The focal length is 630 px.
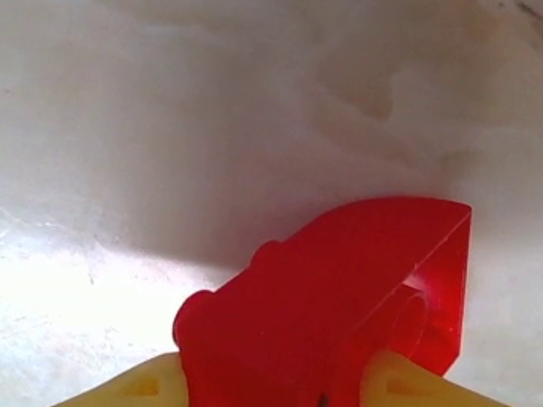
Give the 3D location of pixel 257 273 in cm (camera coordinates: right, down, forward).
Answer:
(-0.2, 1.0, 9.6)

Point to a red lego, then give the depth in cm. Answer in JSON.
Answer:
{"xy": [312, 379], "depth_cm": 8.2}

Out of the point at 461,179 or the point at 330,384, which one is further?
the point at 461,179

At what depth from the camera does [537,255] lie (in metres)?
0.114

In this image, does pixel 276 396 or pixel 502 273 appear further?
pixel 502 273

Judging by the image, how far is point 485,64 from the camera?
0.098 meters

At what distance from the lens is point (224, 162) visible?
4.05 inches

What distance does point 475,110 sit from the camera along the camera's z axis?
0.333 feet

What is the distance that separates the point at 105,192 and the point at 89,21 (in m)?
0.028

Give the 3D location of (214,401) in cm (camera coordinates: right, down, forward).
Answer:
(-0.7, 2.4, 7.8)

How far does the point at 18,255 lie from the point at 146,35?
4.5 cm

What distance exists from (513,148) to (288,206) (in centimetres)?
3.9

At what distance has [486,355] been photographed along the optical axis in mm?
123

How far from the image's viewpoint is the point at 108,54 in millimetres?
94

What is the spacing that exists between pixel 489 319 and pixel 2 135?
0.093m

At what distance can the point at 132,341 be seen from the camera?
0.117 metres

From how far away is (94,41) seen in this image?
3.66 inches
